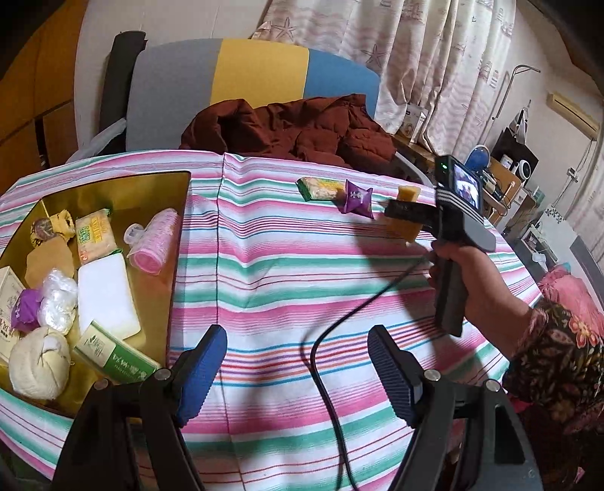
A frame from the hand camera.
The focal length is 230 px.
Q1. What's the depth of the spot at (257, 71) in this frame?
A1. 69.0 centimeters

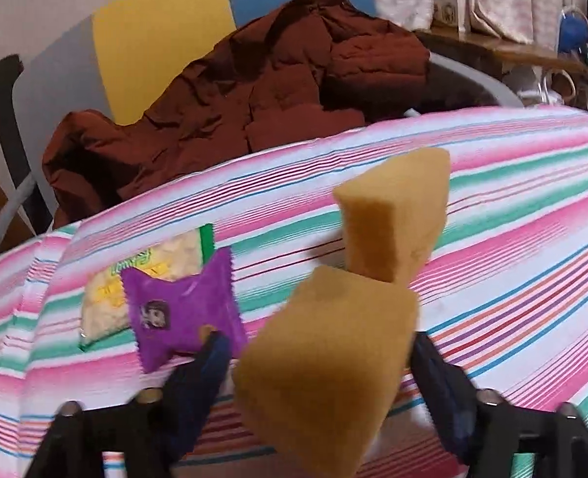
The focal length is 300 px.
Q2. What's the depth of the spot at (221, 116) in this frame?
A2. 65.8 centimeters

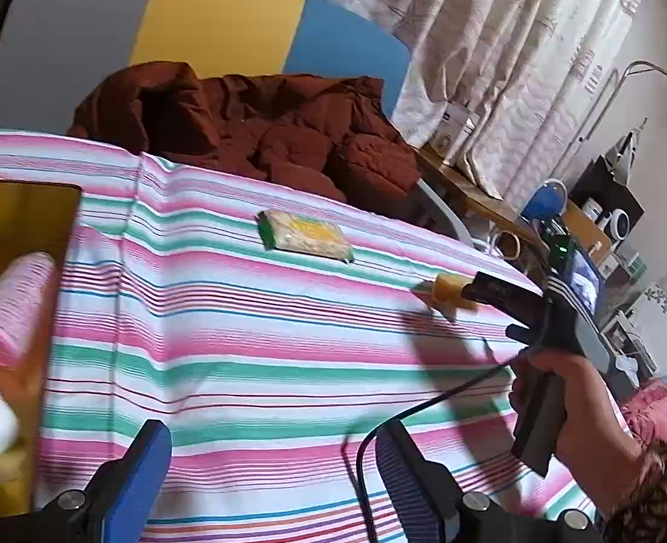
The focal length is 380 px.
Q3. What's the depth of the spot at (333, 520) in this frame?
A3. 17.9 centimeters

